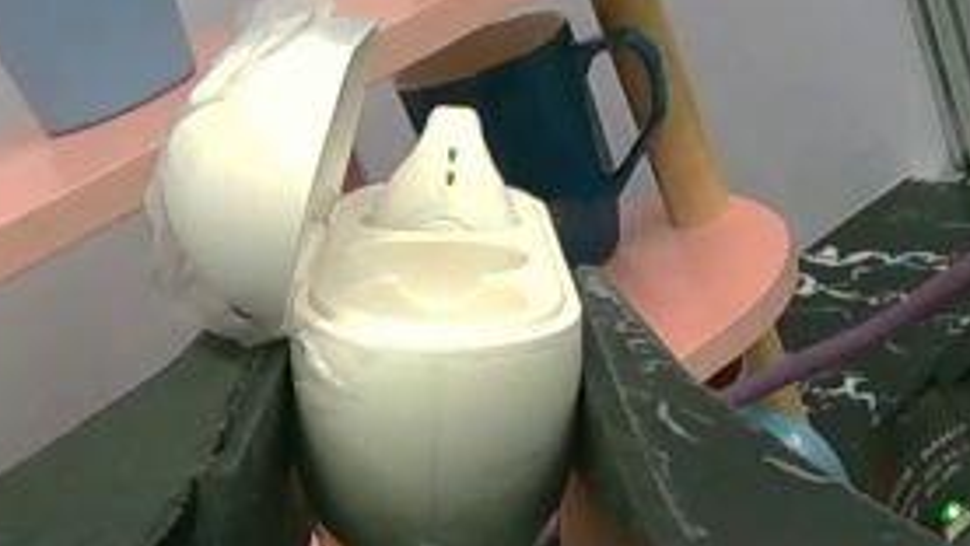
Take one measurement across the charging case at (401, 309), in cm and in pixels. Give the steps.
Real size ≈ 4.8 cm
Edge pixels: (246, 36), (531, 538)
Size in pixels = √((531 - 246)² + (538 - 36)²) = 577 px
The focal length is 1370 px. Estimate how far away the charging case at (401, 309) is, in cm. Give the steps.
Distance from the camera = focal length · real size / size in pixels = 1370 · 4.8 / 577 = 11.4 cm
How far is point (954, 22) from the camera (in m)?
1.038
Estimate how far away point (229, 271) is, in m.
0.110
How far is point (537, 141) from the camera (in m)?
0.587
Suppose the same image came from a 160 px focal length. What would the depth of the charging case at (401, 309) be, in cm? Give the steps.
Distance from the camera = focal length · real size / size in pixels = 160 · 4.8 / 577 = 1.3 cm
